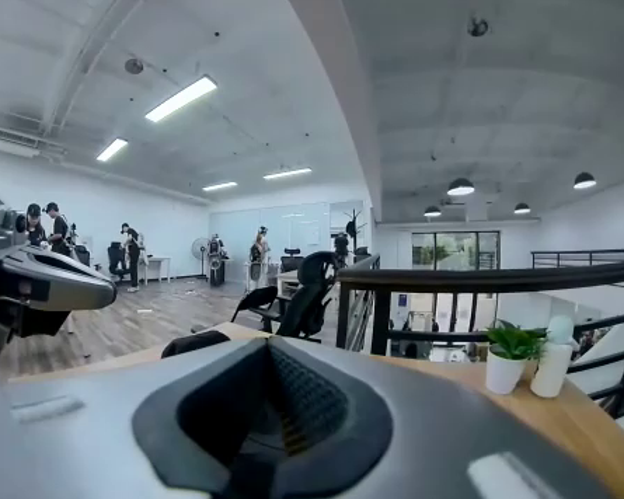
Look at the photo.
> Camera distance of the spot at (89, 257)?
About 3.10 metres
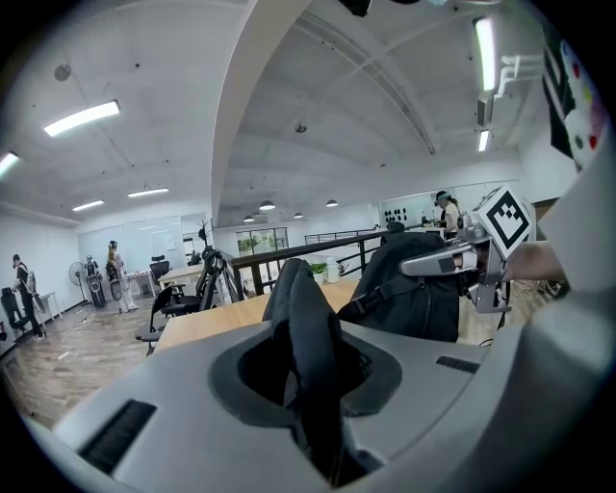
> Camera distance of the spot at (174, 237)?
About 3.76 metres
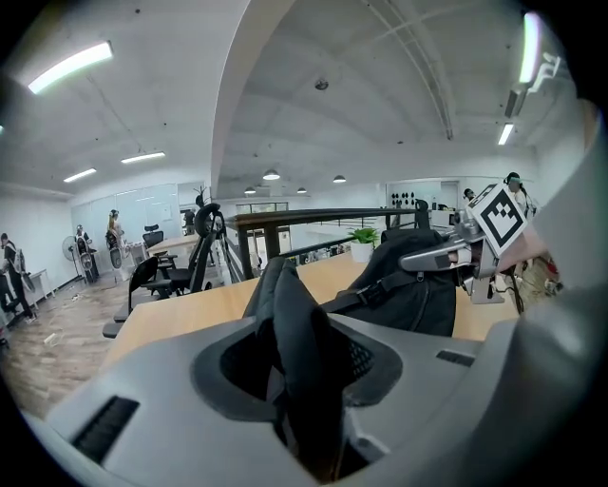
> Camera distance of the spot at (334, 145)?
About 4.82 metres
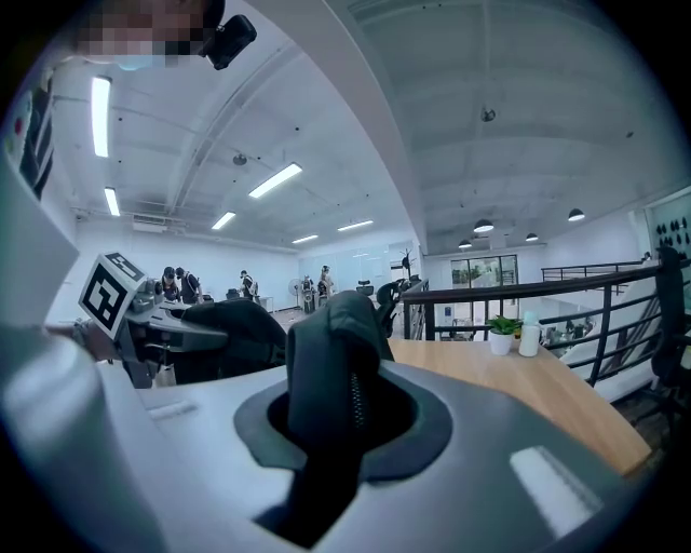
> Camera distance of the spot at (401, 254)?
About 5.51 metres
